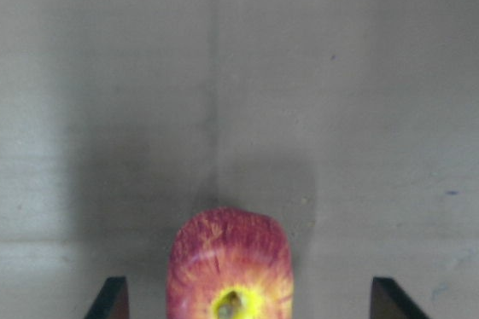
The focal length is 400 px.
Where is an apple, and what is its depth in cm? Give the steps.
Pixel: (229, 286)
Opposite edges: (166, 285), (293, 285)
Size in pixels = 293 - 166 = 127 px
Real size ≈ 5.3 cm
Depth = focal length × real size / size in pixels = 400 × 5.3 / 127 = 16.7 cm
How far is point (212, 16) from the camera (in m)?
0.19
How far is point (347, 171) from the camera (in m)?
0.22
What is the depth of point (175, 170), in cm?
21.4
